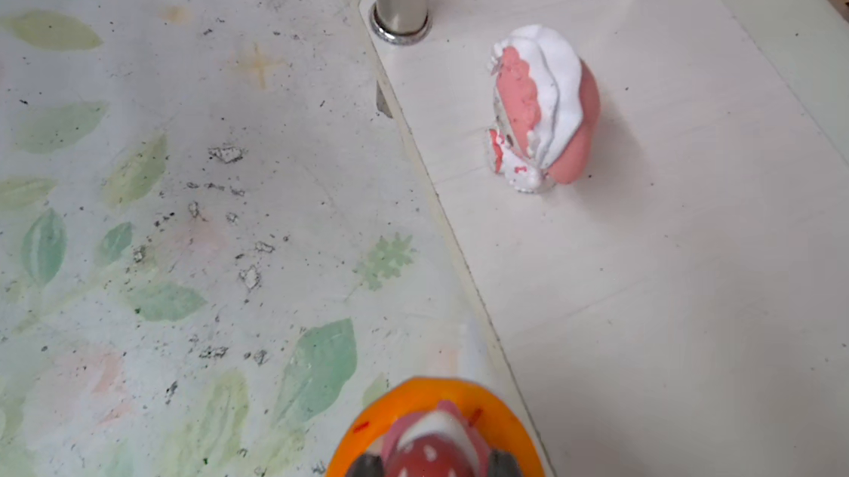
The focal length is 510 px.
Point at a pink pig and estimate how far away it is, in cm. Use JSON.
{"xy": [549, 100], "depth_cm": 17.3}
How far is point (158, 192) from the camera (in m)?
0.270
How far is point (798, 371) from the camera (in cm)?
20.3
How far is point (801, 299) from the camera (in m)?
0.216
